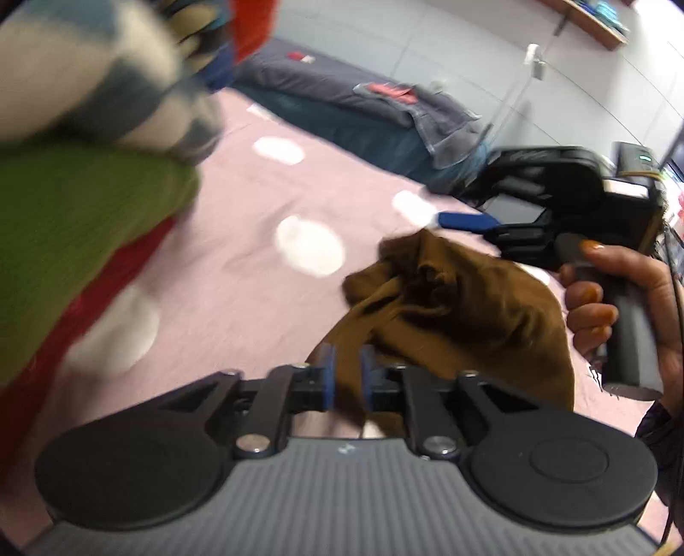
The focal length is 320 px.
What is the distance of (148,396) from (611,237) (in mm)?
319

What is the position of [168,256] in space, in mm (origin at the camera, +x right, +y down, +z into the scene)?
(-121, -14, 195)

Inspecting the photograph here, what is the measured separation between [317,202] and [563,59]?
54.01 inches

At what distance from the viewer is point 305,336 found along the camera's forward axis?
0.200m

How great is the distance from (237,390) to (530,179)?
21.5cm

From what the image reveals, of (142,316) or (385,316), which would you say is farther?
(385,316)

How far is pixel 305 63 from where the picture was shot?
90.6cm

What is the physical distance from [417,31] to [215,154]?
1.389 meters

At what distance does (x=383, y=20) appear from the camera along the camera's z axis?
1.170 m

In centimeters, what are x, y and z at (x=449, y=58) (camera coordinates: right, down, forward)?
(47.3, -98.3, 113.1)

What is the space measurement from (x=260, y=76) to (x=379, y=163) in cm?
50.2

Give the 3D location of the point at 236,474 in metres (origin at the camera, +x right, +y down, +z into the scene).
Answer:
(-0.021, 0.038, 0.050)

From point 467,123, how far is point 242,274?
0.872 metres

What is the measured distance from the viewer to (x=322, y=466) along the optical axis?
2.17 inches

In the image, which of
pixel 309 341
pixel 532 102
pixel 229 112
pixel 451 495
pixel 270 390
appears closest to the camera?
pixel 451 495

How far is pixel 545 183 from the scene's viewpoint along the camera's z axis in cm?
18.3

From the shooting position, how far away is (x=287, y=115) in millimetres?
891

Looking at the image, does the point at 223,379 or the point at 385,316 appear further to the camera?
the point at 385,316

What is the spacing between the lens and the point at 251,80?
34.68 inches

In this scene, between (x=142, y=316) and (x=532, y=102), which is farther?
(x=532, y=102)

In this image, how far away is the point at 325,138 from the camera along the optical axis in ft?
2.901

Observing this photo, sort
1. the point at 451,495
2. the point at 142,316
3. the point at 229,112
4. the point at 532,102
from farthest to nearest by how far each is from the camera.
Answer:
the point at 532,102 → the point at 229,112 → the point at 142,316 → the point at 451,495

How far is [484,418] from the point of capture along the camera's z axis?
0.223 feet
